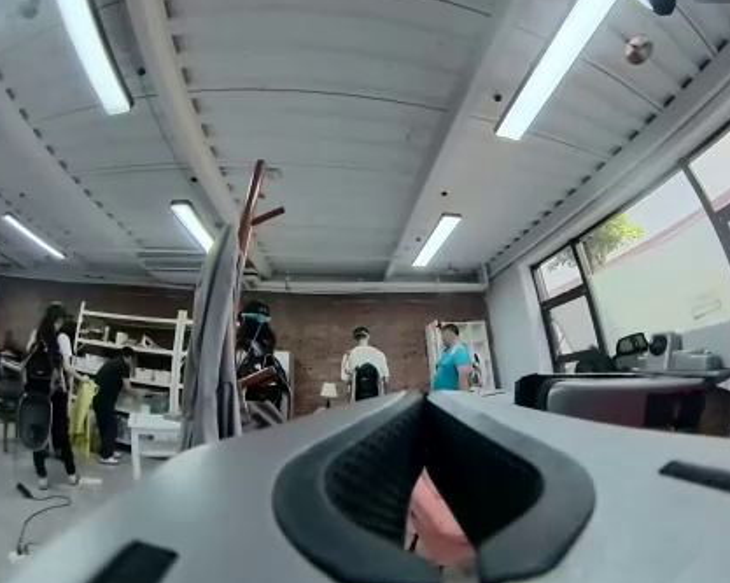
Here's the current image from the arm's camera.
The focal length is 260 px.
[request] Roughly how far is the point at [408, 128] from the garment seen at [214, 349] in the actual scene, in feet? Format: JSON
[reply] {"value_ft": 6.3}
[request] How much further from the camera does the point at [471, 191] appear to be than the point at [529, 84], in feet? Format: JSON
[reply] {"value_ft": 4.6}
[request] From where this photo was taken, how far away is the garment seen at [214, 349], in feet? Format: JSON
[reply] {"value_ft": 1.3}
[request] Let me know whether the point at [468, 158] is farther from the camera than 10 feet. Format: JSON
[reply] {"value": false}
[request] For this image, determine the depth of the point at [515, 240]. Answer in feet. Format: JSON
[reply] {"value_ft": 10.9}
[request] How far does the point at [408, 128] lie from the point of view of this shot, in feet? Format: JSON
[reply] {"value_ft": 5.7}
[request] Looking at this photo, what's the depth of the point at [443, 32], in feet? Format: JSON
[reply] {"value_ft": 3.4}
